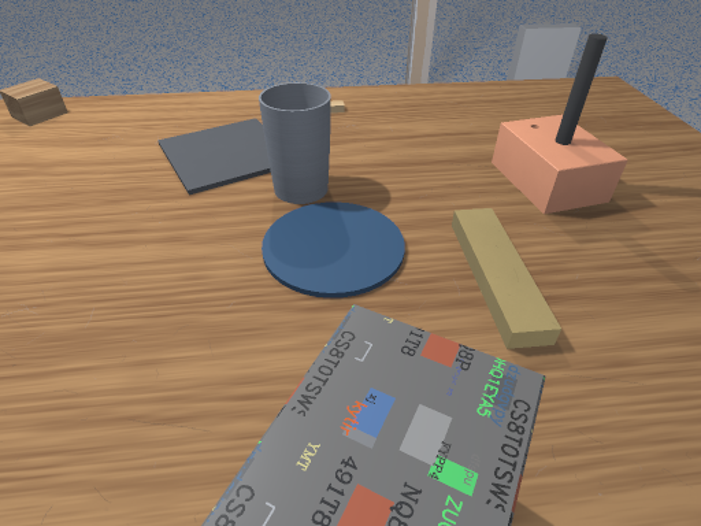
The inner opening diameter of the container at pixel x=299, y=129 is 1.7 inches.
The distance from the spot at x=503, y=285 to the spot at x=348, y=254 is 3.5 inches.
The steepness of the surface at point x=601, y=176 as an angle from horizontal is 90 deg.
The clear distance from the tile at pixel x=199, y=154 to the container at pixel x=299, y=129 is 0.5 inches.
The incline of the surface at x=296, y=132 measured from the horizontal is 88 deg.
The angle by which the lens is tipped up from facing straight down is 48 deg.
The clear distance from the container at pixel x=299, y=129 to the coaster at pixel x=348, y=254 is 0.3 inches.
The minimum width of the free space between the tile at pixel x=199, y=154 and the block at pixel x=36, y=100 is 4.6 inches.
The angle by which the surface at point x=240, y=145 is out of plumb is 90 deg.
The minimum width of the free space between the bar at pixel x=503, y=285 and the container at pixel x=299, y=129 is 3.5 inches.
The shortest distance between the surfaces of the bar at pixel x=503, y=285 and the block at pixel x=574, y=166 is 1.6 inches.
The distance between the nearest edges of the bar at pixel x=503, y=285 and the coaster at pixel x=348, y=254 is 1.4 inches.
